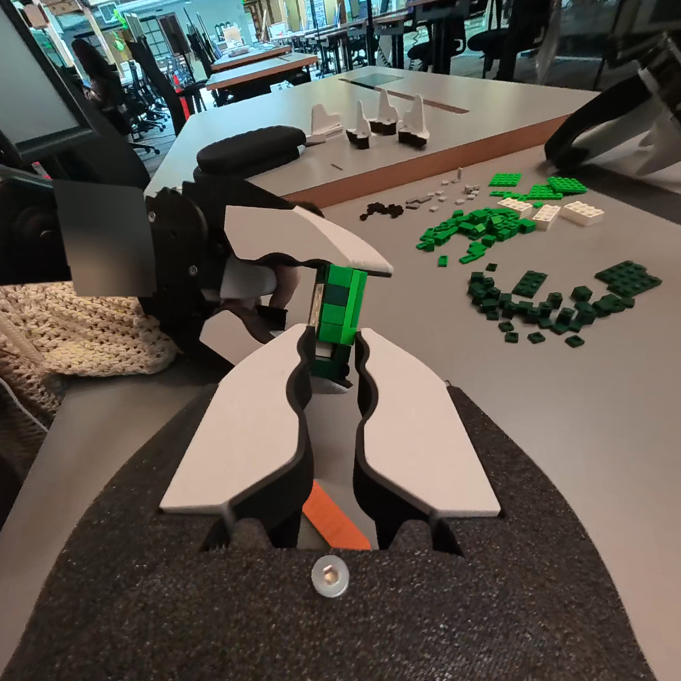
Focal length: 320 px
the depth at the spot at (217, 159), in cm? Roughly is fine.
52 cm.
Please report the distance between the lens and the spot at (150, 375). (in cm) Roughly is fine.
28 cm.
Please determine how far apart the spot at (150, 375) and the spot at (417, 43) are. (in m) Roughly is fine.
4.90 m.
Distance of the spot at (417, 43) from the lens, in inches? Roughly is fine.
148 in.
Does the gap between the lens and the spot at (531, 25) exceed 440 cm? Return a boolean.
False
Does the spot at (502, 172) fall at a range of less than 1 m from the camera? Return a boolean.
True
